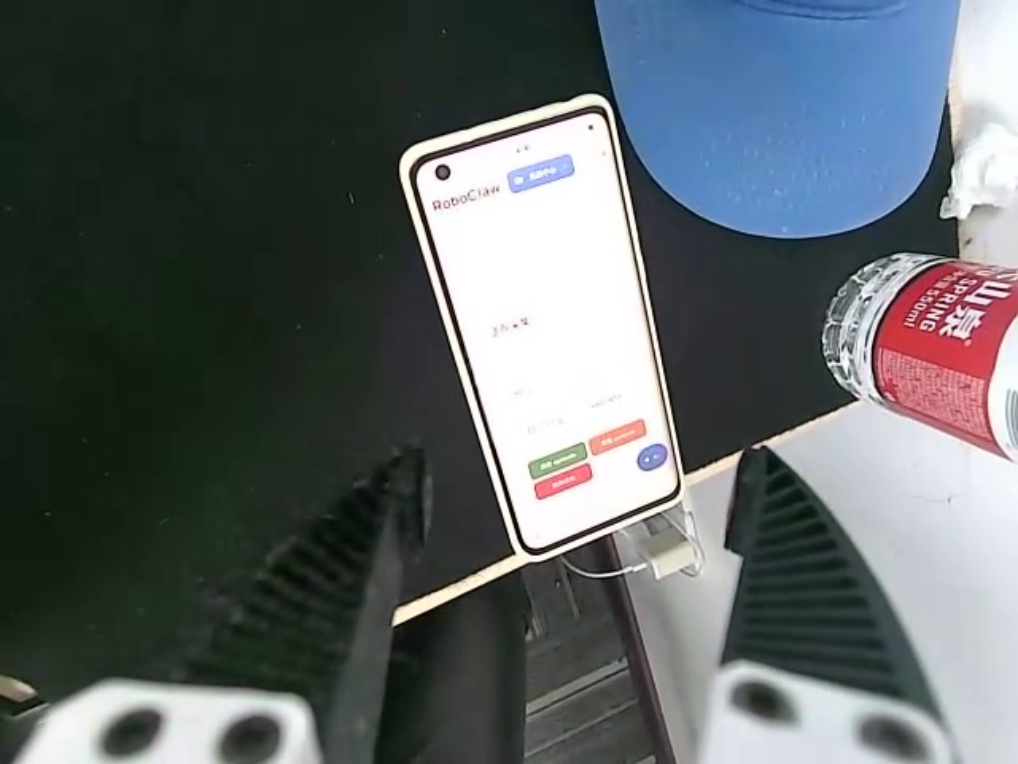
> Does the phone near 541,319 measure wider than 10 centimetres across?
no
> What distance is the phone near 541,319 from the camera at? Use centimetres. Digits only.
26.3
